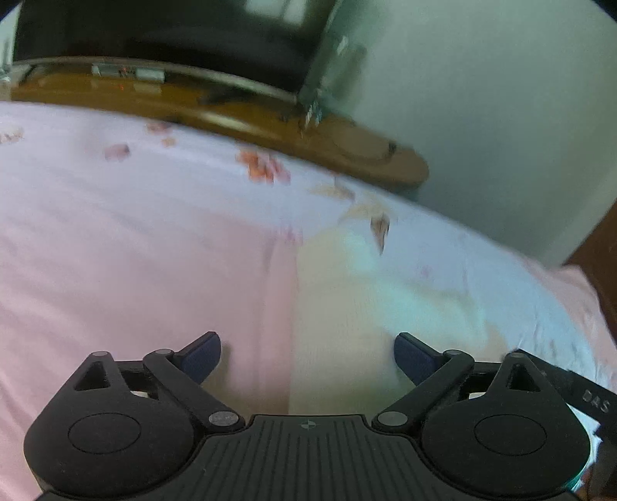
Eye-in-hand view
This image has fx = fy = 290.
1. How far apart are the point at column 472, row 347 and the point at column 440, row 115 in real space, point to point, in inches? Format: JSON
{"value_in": 37.4}
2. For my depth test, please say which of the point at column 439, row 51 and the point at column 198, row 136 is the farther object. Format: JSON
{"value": "point at column 439, row 51"}
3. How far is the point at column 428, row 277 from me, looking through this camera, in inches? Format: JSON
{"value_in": 10.9}
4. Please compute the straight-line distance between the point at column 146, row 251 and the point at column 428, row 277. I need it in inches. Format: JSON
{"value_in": 10.0}
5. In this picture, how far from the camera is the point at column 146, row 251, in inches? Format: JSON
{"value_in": 6.8}
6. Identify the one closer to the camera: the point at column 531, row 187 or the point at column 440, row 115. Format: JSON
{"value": "point at column 440, row 115"}
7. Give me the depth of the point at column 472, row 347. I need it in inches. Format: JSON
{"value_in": 9.0}
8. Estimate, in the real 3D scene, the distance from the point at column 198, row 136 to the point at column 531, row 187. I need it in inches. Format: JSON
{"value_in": 54.3}
